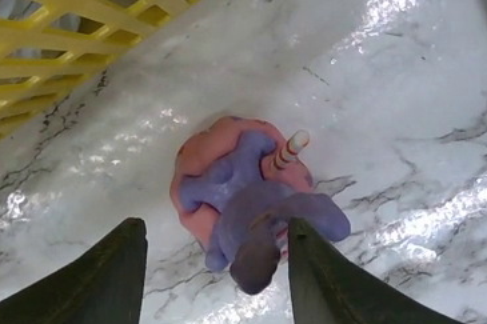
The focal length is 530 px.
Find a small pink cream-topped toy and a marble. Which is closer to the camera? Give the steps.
Small pink cream-topped toy: pixel (240, 186), depth ~ 20.1 cm
Marble: pixel (364, 39), depth ~ 22.4 cm
Compare the depths: 20.1 < 22.4
Closer: small pink cream-topped toy
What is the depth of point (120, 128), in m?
0.24
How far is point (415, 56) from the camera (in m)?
0.22
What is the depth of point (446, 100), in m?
0.22
